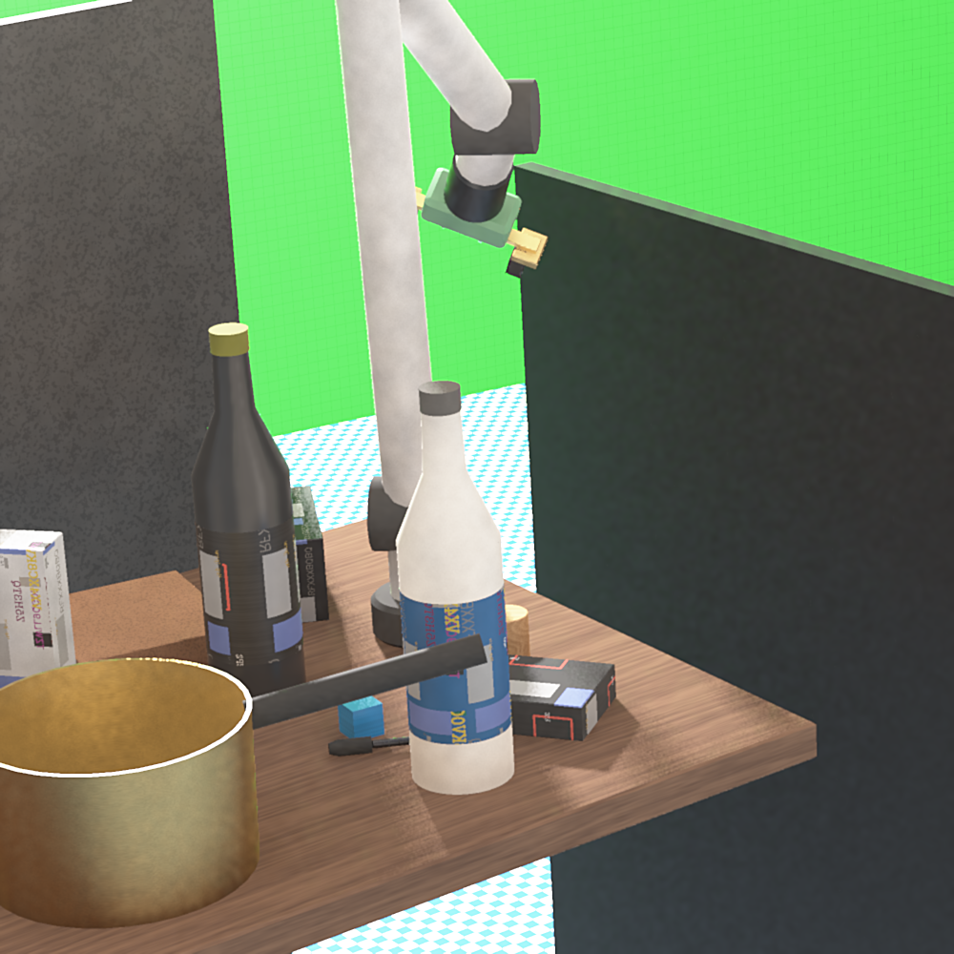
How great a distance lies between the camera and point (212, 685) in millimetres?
2333

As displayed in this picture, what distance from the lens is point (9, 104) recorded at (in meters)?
2.875

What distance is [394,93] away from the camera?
245.7 cm

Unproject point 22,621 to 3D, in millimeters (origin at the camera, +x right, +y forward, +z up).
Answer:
(-332, 2383, -106)

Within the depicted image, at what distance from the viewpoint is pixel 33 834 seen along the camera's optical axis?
86.58 inches

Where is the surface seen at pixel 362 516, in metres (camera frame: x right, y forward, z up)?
(-0.188, 5.341, -0.065)

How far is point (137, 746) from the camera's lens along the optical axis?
7.799ft

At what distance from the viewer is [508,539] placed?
204.98 inches

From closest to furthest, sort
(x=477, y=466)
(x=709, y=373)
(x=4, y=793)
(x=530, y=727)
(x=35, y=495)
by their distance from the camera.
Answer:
1. (x=4, y=793)
2. (x=530, y=727)
3. (x=709, y=373)
4. (x=35, y=495)
5. (x=477, y=466)

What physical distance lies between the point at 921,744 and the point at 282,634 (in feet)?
1.765

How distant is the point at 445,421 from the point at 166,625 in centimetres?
42.6

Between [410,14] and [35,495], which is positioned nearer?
[410,14]

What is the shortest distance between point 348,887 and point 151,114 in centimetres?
96.1

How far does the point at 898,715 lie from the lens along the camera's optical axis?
2675mm

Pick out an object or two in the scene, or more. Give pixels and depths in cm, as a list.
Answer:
- cube [362, 718]: 247.4 cm
- bottle [246, 532]: 248.8 cm

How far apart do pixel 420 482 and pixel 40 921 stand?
40.9 centimetres

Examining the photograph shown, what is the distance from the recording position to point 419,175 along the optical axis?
5.725m

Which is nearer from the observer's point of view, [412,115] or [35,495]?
[35,495]
